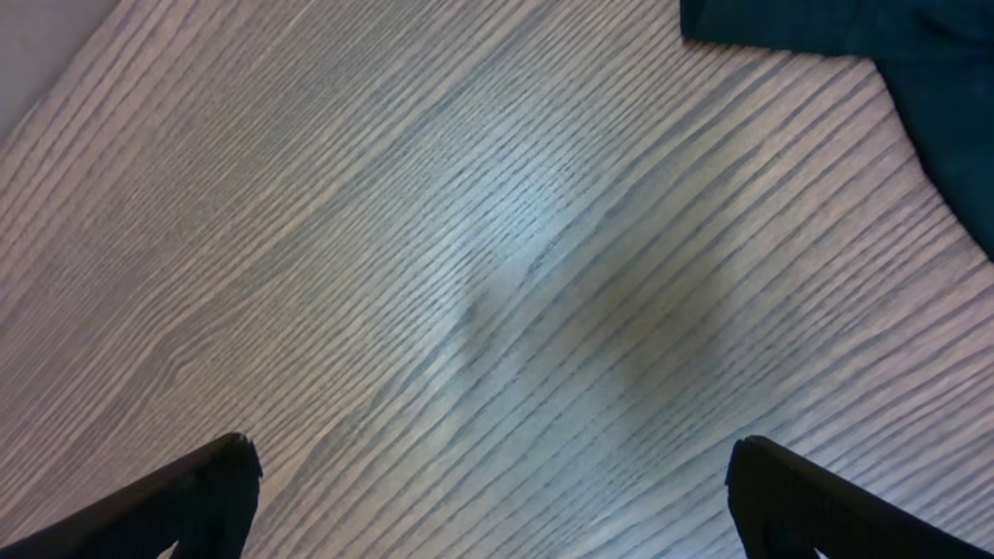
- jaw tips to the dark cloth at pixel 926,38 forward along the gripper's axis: 16 centimeters
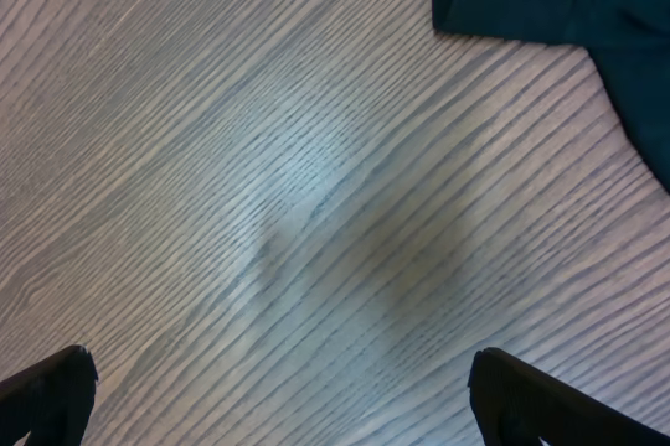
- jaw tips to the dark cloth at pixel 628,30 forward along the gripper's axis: 16 centimeters
